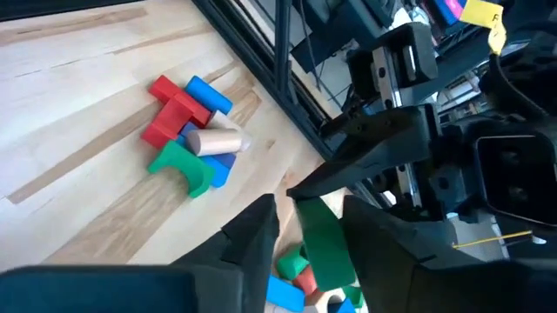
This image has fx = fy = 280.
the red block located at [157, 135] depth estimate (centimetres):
30
